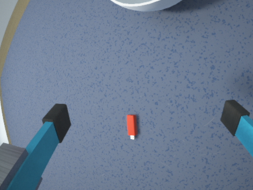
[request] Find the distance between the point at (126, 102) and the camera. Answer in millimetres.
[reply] Roughly 249 millimetres from the viewpoint.
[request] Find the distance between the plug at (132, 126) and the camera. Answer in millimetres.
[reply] Roughly 235 millimetres from the viewpoint.
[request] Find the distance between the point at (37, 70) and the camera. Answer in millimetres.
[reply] Roughly 435 millimetres from the viewpoint.
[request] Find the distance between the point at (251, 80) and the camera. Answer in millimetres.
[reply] Roughly 145 millimetres from the viewpoint.
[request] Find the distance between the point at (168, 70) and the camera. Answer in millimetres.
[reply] Roughly 207 millimetres from the viewpoint.
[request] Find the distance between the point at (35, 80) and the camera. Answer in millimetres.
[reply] Roughly 446 millimetres from the viewpoint.
